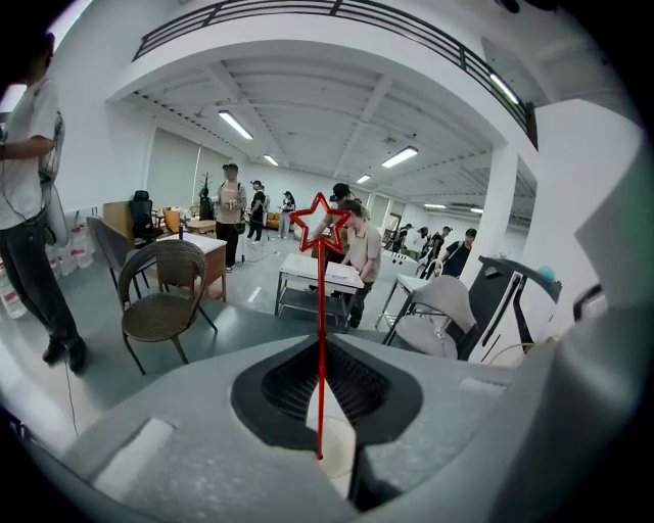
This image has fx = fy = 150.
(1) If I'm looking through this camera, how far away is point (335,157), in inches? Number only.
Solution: 159.6
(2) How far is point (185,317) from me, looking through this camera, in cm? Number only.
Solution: 59.0
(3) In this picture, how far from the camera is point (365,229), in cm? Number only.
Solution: 142.1
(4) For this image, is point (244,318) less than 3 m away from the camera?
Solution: yes
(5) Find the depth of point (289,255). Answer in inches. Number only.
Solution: 58.9
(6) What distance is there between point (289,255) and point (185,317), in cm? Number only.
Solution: 102.5
